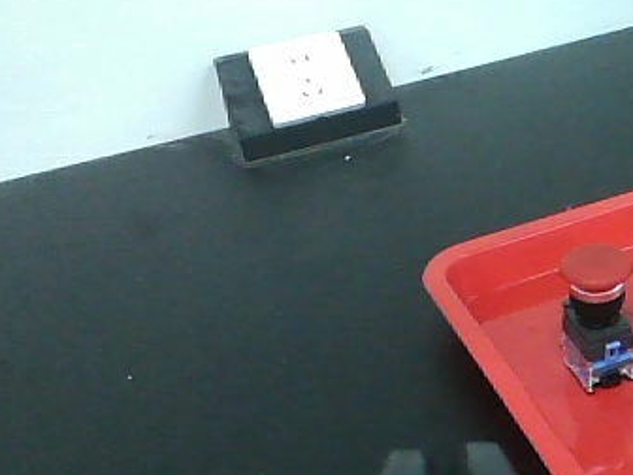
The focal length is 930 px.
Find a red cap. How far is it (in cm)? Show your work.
Pixel: (596, 270)
Endpoints: (562, 274), (630, 274)
Size in the image = 630 − 562 = 68 px
True size ≈ 3.5 cm
Depth = focal length × true size ÷ size in the image = 930 × 3.5 ÷ 68 = 47.9 cm
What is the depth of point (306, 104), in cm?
82.7
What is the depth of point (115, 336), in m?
0.624
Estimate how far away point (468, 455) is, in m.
0.111
